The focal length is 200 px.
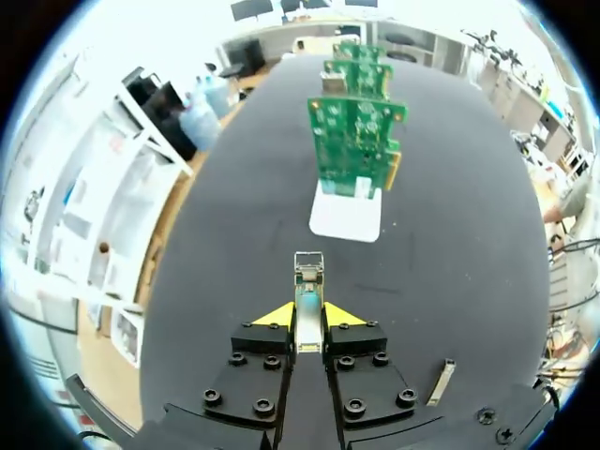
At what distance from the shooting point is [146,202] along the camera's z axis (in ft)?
3.403

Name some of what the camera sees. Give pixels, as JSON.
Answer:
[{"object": "optical module", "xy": [308, 282]}]

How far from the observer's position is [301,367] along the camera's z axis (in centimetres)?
17.7

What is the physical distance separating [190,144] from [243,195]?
1587 mm

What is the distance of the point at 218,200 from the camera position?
274 millimetres

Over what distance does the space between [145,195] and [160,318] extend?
122.8cm

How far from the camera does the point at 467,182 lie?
0.756ft

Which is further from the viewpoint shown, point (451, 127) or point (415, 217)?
point (451, 127)

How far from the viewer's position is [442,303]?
0.180 meters

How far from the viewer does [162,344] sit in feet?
0.640

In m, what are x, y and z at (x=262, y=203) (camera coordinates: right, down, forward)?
(-0.062, -0.035, 0.260)

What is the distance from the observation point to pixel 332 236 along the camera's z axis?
0.229 meters

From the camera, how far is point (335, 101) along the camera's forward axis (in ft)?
0.351

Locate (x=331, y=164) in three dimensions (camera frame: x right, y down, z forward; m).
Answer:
(0.020, -0.056, 0.163)

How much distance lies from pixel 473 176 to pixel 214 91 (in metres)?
2.010

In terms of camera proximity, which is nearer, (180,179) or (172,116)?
(172,116)

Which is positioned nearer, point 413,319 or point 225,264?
point 413,319

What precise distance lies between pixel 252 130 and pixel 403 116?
0.982 feet
